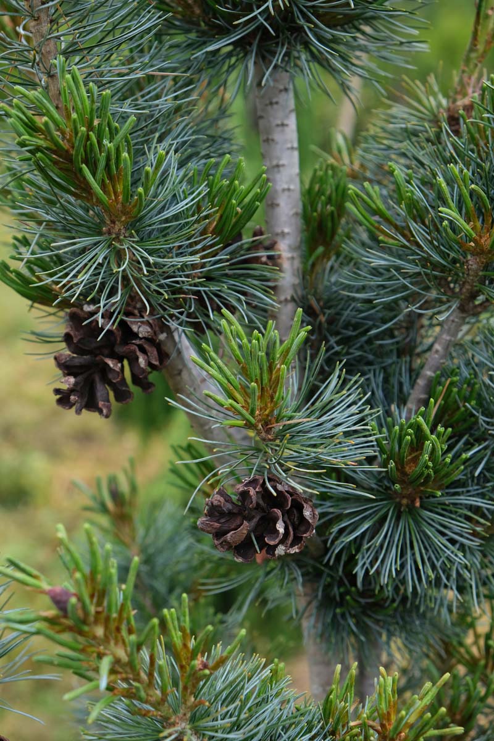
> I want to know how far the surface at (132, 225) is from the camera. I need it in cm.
about 52.3 cm
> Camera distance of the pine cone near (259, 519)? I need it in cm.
about 50.7 cm
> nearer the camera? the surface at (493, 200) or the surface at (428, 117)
the surface at (493, 200)
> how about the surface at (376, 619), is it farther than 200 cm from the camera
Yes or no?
no
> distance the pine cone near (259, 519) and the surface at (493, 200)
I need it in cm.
about 20.3 cm
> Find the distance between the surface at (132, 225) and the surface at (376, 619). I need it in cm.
about 29.2 cm
